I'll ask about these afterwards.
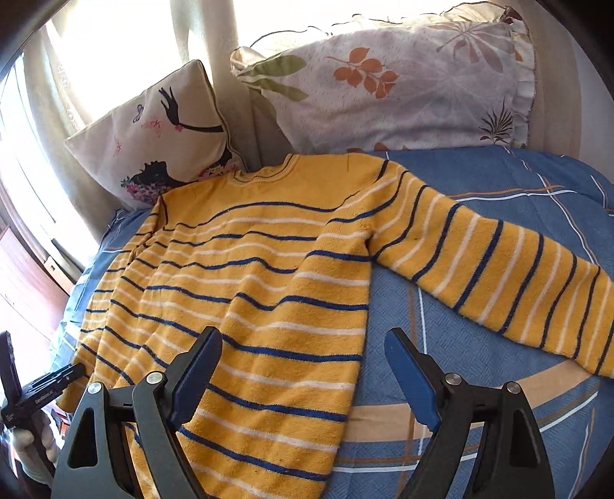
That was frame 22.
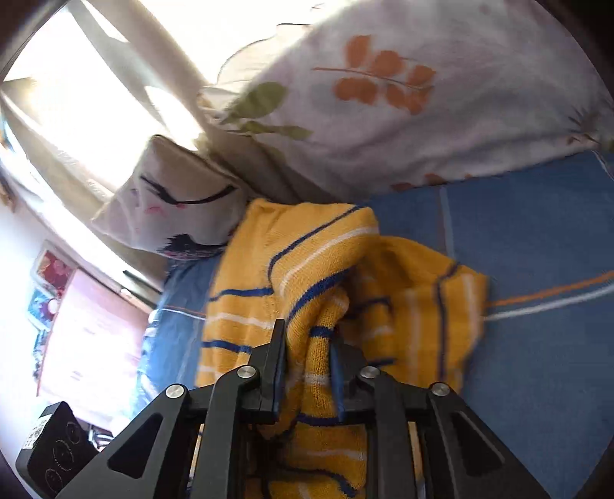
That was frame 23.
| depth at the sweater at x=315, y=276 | 4.0 in. |
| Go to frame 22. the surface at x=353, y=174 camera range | 10.5 in. |
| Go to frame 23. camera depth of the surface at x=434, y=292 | 5.2 in. |
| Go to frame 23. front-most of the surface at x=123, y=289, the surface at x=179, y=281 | The surface at x=179, y=281. |
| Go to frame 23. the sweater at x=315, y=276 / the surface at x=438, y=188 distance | 7.6 in. |
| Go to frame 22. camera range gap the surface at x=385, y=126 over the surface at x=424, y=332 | 5.7 in. |
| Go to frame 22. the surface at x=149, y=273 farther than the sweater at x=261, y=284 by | 3.4 in. |
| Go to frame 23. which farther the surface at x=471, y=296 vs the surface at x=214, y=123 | The surface at x=214, y=123. |
